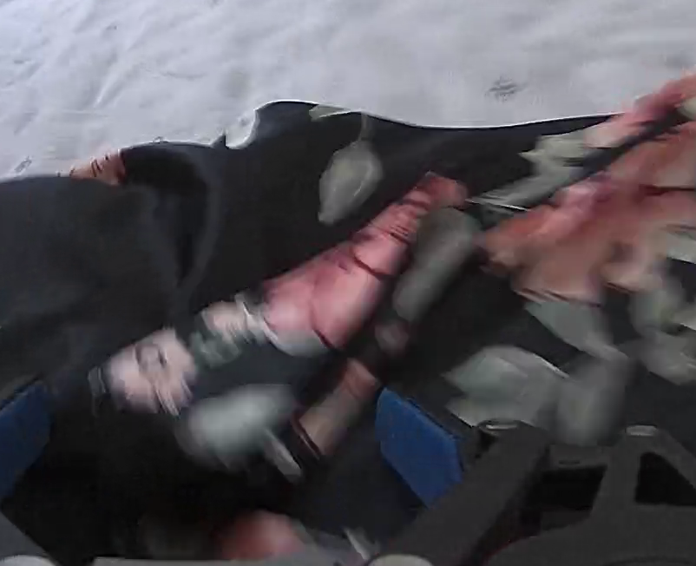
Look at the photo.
Tell me the distance from the viewpoint to point 229,234. Give it in meters. Answer in JSON. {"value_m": 0.212}
Give the range difference of point 291,16 relative to point 329,80. Give it in meters. Answer in JSON. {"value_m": 0.053}
Tell me how far into the scene point 94,210 sits, measured from the camera. Give it in meters. Answer in JSON. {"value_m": 0.246}
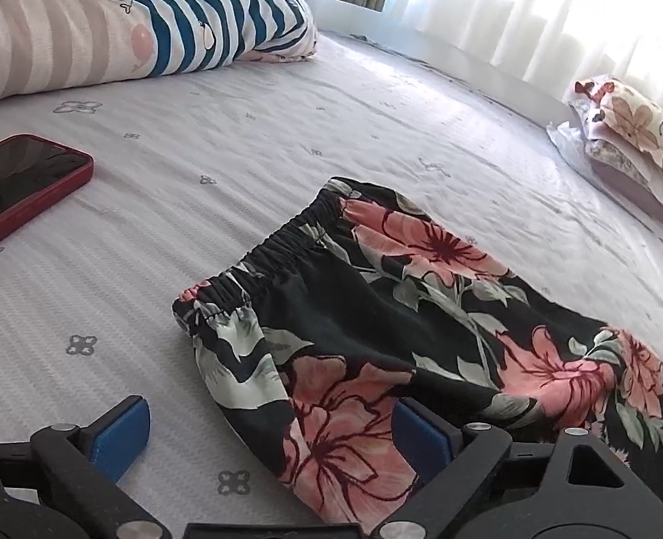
Tell me the distance from the viewpoint to point 328,430. Give it in meters. Answer in JSON. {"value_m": 0.165}
Give the range difference of point 357,127 relative to point 21,389. Give it in meters. Answer in JSON. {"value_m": 0.414}
Tell me how far into the scene point 15,159 sits, measured from the camera. Give it in meters. Answer in JSON. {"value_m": 0.235}
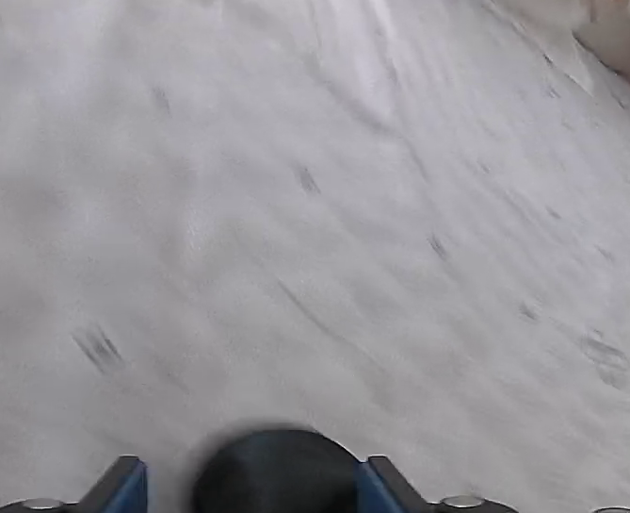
Tell me the distance from the viewpoint to point 580,106. Give it in meters. Answer in JSON. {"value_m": 1.001}
Tell me how far into the scene point 152,254 sits, measured from the camera. Give it in meters. Answer in JSON. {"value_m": 0.250}
